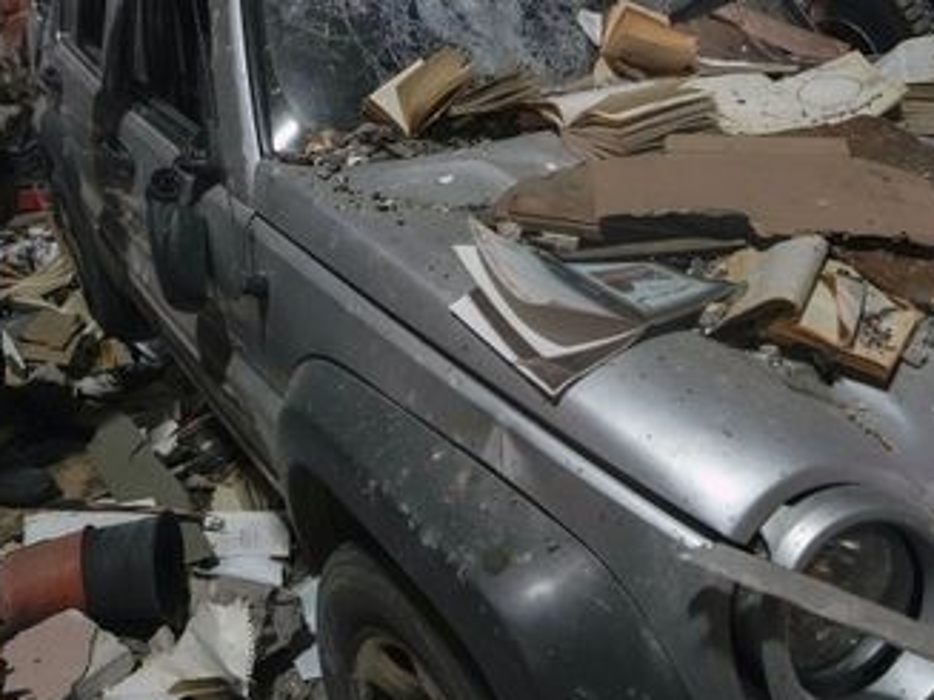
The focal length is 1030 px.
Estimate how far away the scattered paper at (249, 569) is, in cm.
288.9
